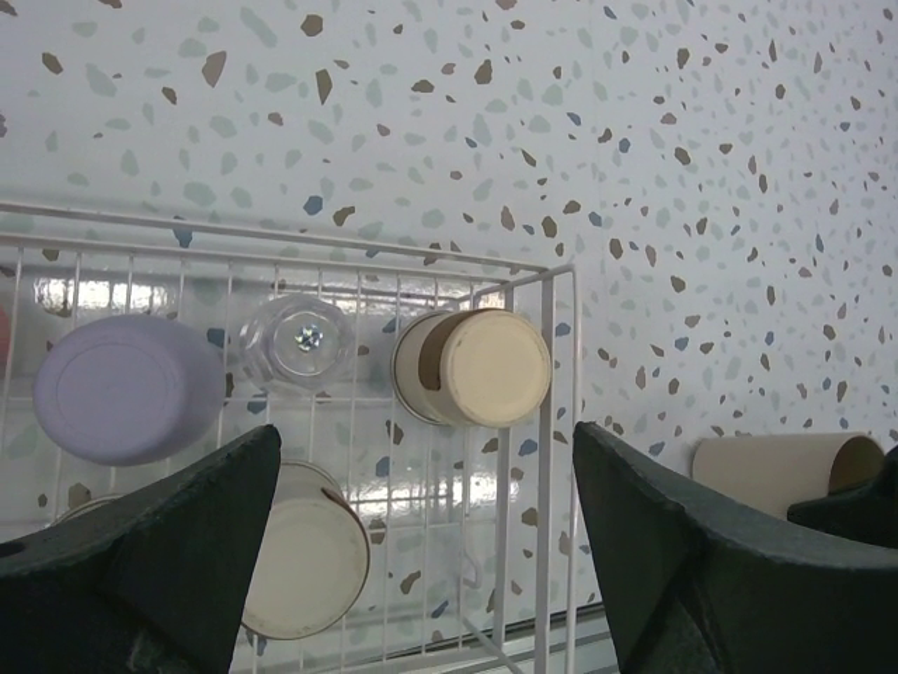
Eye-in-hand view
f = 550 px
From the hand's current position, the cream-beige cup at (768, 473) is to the right.
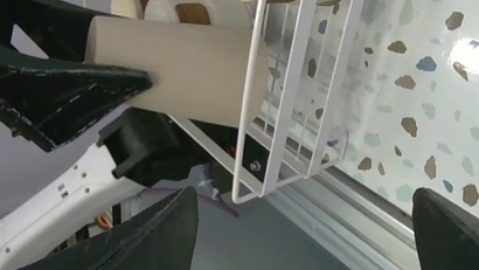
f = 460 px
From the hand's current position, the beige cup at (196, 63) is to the left.
